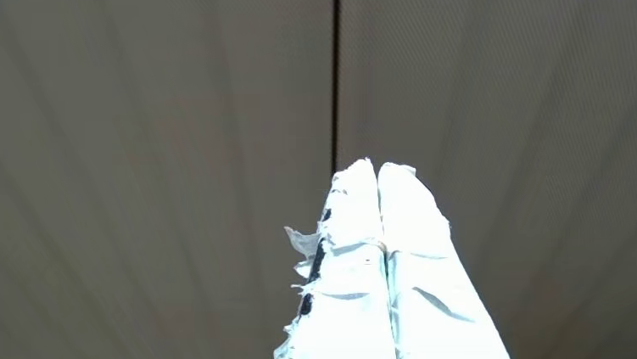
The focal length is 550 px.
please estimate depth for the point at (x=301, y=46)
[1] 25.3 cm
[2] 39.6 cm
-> [1] 25.3 cm
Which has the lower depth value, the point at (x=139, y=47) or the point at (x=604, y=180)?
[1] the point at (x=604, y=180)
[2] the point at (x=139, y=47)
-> [2] the point at (x=139, y=47)
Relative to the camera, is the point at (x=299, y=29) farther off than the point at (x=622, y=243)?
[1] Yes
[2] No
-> [2] No
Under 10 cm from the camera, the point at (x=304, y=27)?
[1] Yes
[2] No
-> [2] No
